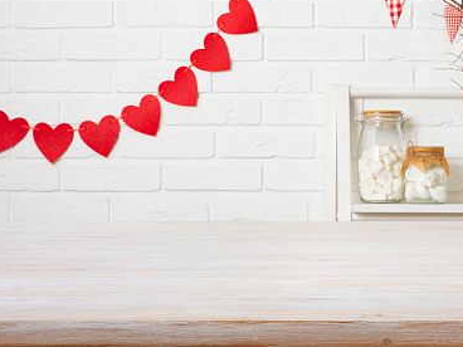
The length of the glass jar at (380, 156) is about 0.20 m.
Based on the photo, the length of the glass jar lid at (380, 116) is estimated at 0.10 m.
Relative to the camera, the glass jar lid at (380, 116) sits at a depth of 2.23 m.
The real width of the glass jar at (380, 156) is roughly 0.10 m.
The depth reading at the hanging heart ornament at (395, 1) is 2.24 m.
